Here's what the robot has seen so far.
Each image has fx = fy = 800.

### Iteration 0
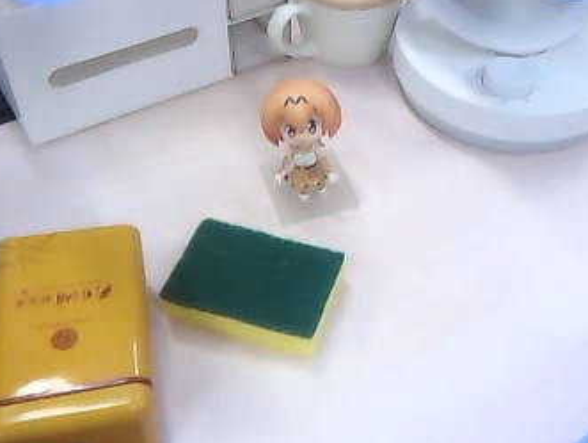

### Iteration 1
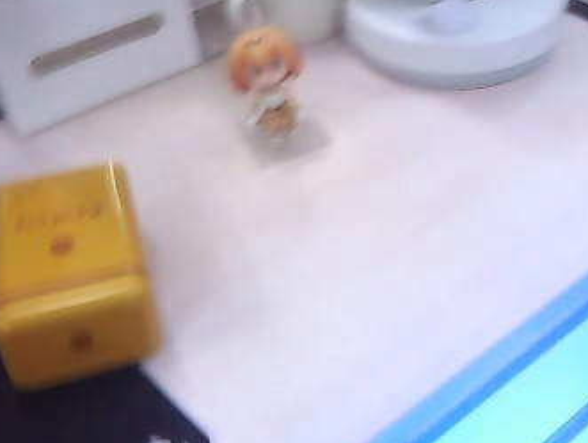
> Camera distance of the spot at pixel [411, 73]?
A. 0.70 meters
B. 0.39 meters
A
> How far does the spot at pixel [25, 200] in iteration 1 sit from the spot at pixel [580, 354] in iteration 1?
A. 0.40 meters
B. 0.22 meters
A
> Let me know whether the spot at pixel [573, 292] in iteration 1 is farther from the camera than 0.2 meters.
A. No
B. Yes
B
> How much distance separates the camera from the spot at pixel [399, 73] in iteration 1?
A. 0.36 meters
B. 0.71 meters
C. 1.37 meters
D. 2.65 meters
B
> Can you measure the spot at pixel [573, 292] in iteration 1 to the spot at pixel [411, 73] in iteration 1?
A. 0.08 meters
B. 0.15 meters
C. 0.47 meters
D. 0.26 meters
D
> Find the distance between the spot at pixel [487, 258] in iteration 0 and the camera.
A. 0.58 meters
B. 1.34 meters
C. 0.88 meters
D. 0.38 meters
A
